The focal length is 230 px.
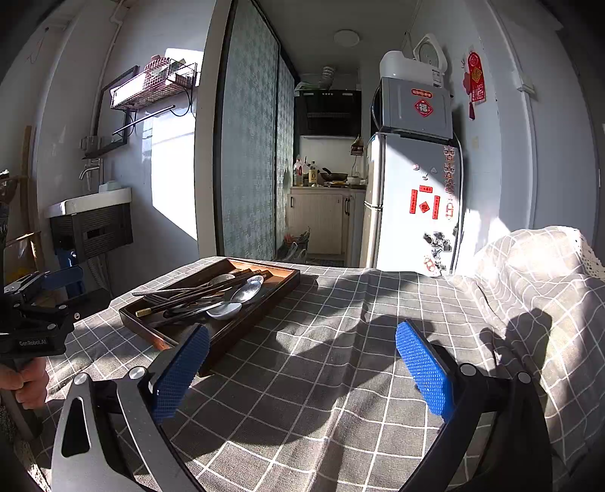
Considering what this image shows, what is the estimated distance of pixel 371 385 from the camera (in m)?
0.20

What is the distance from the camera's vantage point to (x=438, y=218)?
843 mm

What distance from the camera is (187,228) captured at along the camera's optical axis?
80.0cm

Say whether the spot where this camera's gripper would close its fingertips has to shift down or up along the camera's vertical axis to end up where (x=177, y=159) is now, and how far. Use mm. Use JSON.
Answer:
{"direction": "up", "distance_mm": 393}

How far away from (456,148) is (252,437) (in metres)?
1.08

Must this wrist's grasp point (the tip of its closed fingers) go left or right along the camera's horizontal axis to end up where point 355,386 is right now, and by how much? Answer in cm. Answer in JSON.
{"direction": "right", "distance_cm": 5.2}

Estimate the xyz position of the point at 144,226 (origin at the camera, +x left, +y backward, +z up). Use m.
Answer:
(0.689, -0.843, 0.124)

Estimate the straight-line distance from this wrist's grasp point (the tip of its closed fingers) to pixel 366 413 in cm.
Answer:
12.6

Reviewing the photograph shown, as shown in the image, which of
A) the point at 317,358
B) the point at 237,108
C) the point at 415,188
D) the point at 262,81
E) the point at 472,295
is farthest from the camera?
the point at 262,81

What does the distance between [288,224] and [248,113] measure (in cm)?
125.4

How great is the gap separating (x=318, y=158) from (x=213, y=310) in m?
2.53

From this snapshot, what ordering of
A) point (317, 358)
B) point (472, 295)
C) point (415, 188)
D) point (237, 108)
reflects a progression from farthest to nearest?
1. point (237, 108)
2. point (415, 188)
3. point (472, 295)
4. point (317, 358)

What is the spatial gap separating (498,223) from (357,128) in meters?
2.12

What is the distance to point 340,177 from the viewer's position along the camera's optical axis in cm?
229.6

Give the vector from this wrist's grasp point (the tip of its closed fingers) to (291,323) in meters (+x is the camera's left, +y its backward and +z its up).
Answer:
(0.015, -0.188, -0.059)

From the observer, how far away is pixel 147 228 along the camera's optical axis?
0.84 meters

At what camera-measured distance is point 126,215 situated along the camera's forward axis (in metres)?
0.82

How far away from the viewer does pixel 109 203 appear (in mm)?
700

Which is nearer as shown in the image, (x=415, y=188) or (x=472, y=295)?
(x=472, y=295)

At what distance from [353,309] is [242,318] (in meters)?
0.17

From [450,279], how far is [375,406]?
1.284ft

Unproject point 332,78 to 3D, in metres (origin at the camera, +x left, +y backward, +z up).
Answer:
(-0.347, -2.044, 1.993)

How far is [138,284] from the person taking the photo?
37.45 inches

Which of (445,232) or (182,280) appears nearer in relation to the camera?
(182,280)

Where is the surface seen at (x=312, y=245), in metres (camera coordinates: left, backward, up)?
(-0.112, -2.328, 0.098)

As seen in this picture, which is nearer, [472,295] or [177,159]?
[472,295]

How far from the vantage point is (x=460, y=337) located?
0.845ft
